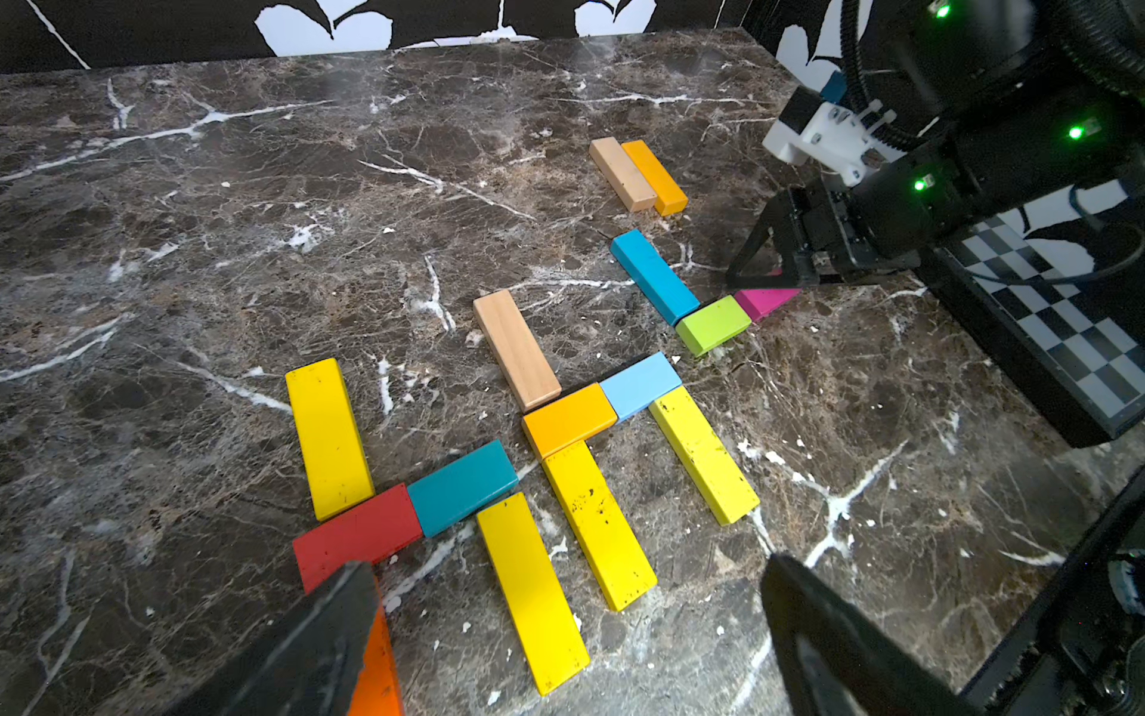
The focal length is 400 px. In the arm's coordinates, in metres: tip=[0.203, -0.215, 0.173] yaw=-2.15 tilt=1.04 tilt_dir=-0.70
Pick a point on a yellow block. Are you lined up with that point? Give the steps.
Yellow block: at (532, 588)
Spot straight below the gripper: (512, 598)
Gap right in the picture ≈ 0.011 m
Gap up in the picture ≈ 0.005 m
Picture right, in the arm's axes = (cos(yaw), sin(yaw)) = (cos(-2.15), sin(-2.15)) = (-0.547, -0.837)
Picture up, in the arm's axes = (-sin(yaw), cos(yaw)) = (0.837, -0.547)
Move = gap right × picture right + gap up × picture up = 0.011 × (-0.547, -0.837) + 0.005 × (0.837, -0.547) = (-0.002, -0.012) m
New position = tip + move = (0.203, -0.215) + (-0.002, -0.012) = (0.201, -0.227) m
Length of the move = √((-0.002)² + (-0.012)²) = 0.012 m
Lined up (within 0.02 m)? 0.012 < 0.02, so yes
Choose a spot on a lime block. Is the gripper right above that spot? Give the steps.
Lime block: at (712, 323)
Spot straight below the gripper: (512, 598)
Gap right in the picture ≈ 0.155 m
Gap up in the picture ≈ 0.185 m
Picture right, in the arm's axes = (cos(yaw), sin(yaw)) = (cos(-2.15), sin(-2.15)) = (-0.547, -0.837)
Picture up, in the arm's axes = (-sin(yaw), cos(yaw)) = (0.837, -0.547)
Move = gap right × picture right + gap up × picture up = 0.155 × (-0.547, -0.837) + 0.185 × (0.837, -0.547) = (0.070, -0.231) m
New position = tip + move = (0.203, -0.215) + (0.070, -0.231) = (0.273, -0.446) m
Length of the move = √(0.070² + (-0.231)²) = 0.241 m
Lined up (within 0.02 m)? 0.241 ≥ 0.02, so no
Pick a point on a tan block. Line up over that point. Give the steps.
Tan block: at (514, 351)
Spot straight below the gripper: (512, 598)
Gap right in the picture ≈ -0.007 m
Gap up in the picture ≈ 0.144 m
Picture right, in the arm's axes = (cos(yaw), sin(yaw)) = (cos(-2.15), sin(-2.15)) = (-0.547, -0.837)
Picture up, in the arm's axes = (-sin(yaw), cos(yaw)) = (0.837, -0.547)
Move = gap right × picture right + gap up × picture up = -0.007 × (-0.547, -0.837) + 0.144 × (0.837, -0.547) = (0.124, -0.073) m
New position = tip + move = (0.203, -0.215) + (0.124, -0.073) = (0.327, -0.288) m
Length of the move = √(0.124² + (-0.073)²) = 0.144 m
Lined up to begin with (within 0.02 m)? 0.144 ≥ 0.02, so no
